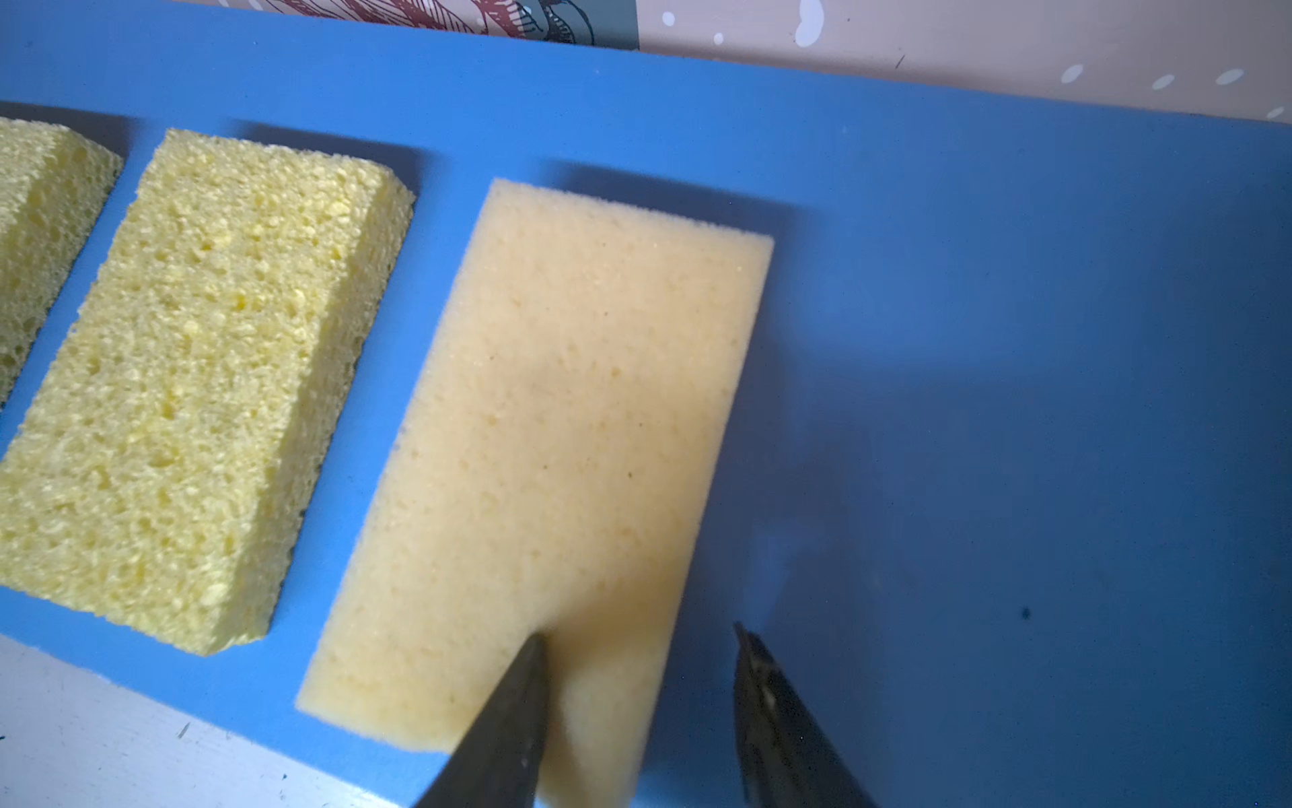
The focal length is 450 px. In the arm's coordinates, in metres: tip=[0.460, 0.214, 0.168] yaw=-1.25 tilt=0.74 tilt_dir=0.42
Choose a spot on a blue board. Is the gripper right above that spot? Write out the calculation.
Blue board: at (998, 520)
Going straight down, the gripper lands at: (644, 658)
Error right in the picture ≈ 0.080 m
Error up in the picture ≈ 0.027 m
Picture right, in the arm's axes = (cos(yaw), sin(yaw)) = (cos(-1.25), sin(-1.25)) = (0.315, -0.949)
Picture up, in the arm's axes = (-sin(yaw), cos(yaw)) = (0.949, 0.315)
Move = error right · picture right + error up · picture up = 0.080 · (0.315, -0.949) + 0.027 · (0.949, 0.315) = (0.051, -0.067) m
Target = tip + move = (0.460, 0.214) + (0.051, -0.067) = (0.511, 0.147) m
Distance to move = √(0.051² + (-0.067)²) = 0.084 m
Lined up (within 0.02 m)? 0.084 ≥ 0.02, so no
